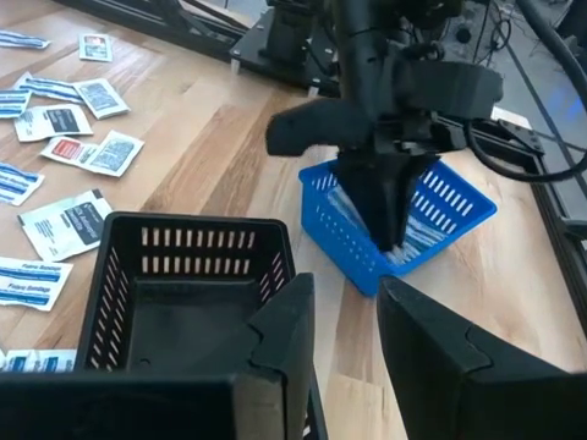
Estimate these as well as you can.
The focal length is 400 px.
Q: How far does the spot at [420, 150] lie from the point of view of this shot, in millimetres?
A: 286 mm
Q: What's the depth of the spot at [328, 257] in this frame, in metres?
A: 0.336 m
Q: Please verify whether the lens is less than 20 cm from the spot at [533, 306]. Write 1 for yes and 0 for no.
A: 0
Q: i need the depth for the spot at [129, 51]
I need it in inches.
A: 19.4 in
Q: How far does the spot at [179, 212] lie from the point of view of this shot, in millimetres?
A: 332 mm
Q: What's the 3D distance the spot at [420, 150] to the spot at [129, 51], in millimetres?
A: 391 mm
